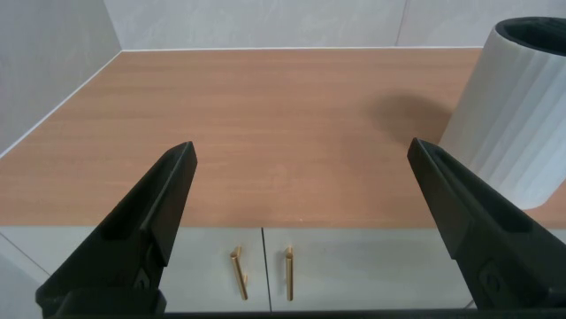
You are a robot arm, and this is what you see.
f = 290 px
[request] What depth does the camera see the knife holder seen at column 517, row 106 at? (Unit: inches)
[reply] 12.3 inches
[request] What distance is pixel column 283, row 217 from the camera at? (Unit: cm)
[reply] 37.7 centimeters
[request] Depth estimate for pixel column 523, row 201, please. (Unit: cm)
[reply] 37.0 centimeters
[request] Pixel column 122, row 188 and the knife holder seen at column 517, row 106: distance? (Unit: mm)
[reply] 513 millimeters
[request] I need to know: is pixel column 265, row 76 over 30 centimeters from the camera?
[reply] yes
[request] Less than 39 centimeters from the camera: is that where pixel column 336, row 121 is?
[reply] no
